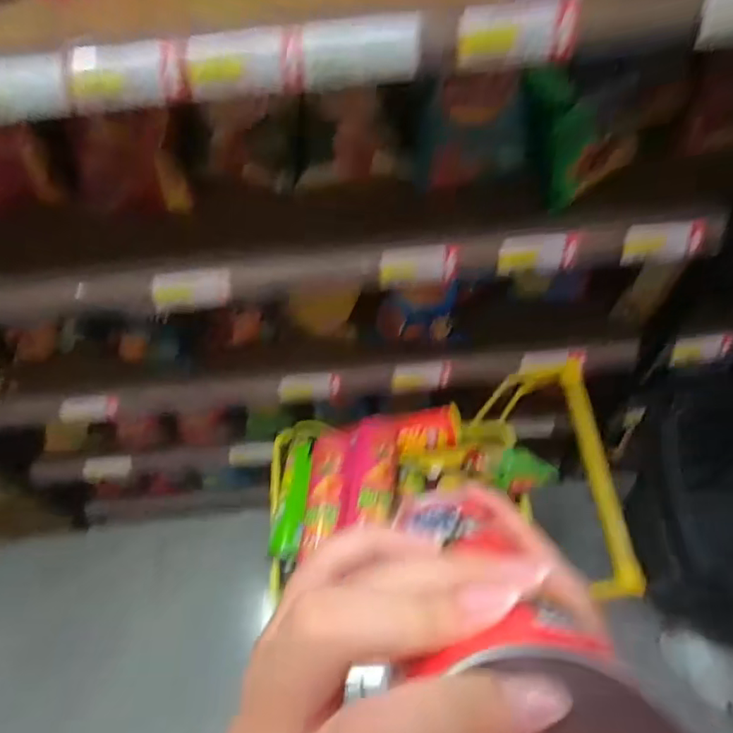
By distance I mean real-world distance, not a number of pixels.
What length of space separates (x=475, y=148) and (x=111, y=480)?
0.990 m

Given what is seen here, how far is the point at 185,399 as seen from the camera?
1.013m

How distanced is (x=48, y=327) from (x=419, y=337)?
59.3 cm

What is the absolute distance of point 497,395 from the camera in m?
0.969

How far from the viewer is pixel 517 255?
2.274 ft

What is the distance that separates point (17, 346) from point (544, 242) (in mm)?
812

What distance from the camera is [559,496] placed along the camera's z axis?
1.316m

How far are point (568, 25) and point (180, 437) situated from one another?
36.38 inches

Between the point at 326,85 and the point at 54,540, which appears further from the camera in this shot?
the point at 54,540

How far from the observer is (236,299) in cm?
86.8

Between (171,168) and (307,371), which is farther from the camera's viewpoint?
(307,371)

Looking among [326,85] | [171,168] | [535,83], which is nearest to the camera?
[326,85]

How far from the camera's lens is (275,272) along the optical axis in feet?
2.822

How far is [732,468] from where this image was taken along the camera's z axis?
1355mm

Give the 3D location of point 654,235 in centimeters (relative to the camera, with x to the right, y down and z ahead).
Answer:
(34.1, -15.5, 68.6)

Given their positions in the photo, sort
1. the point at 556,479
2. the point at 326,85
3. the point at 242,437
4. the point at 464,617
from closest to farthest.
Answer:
the point at 464,617, the point at 326,85, the point at 242,437, the point at 556,479

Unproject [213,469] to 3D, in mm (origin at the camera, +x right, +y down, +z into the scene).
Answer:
(-336, 226, 1221)

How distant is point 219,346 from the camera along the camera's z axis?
91.3 centimetres

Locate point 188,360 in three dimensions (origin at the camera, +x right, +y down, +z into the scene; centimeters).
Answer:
(-29.7, -1.0, 93.2)

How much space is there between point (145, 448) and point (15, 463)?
27.4cm

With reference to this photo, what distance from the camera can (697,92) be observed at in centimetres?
69.7

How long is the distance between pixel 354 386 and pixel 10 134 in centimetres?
57.5

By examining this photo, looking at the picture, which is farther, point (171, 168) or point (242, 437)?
point (242, 437)
